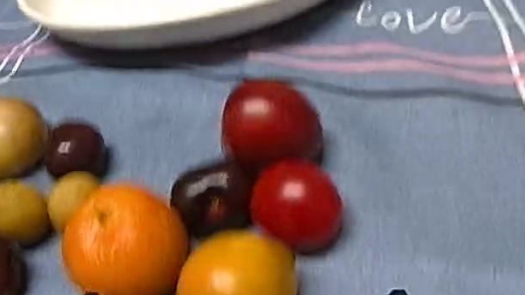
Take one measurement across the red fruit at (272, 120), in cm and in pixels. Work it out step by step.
Physical span: about 3.7 cm
Opposite edges: (221, 132), (315, 112)
Span in the image = sqrt((315 - 221)^2 + (132 - 112)^2) = 96 px
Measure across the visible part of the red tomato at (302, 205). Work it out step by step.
Physical span: about 3.4 cm
Opposite edges: (258, 179), (340, 228)
Span in the image = sqrt((340 - 258)^2 + (228 - 179)^2) = 96 px
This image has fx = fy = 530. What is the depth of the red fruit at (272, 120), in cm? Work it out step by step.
Depth = focal length * physical span / span in the image = 530 * 3.7 / 96 = 20.4 cm
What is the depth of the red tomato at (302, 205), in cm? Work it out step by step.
Depth = focal length * physical span / span in the image = 530 * 3.4 / 96 = 18.8 cm
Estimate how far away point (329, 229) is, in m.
0.180
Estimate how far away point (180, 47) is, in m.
0.295
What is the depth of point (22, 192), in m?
0.205
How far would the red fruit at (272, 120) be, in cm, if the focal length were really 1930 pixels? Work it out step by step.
Depth = focal length * physical span / span in the image = 1930 * 3.7 / 96 = 74.4 cm
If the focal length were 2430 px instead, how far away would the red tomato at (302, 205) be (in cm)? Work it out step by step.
Depth = focal length * physical span / span in the image = 2430 * 3.4 / 96 = 86.1 cm
